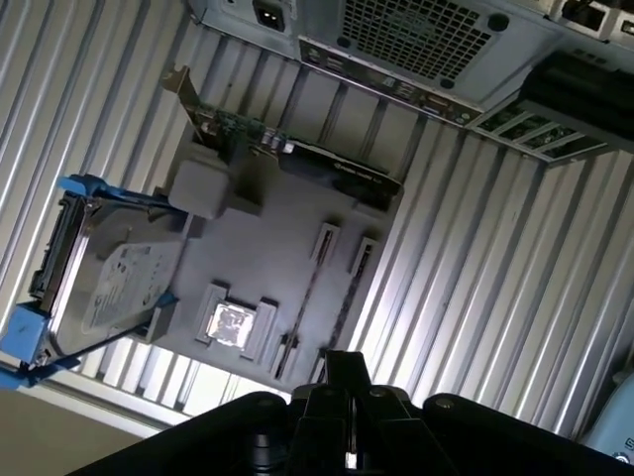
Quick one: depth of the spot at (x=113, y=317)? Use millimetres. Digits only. 268
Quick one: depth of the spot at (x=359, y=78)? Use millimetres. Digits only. 331
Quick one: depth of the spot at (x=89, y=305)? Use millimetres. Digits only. 234
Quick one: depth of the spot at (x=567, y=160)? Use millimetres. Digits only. 325
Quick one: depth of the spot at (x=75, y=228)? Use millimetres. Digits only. 206
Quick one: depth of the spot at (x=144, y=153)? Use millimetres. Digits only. 357
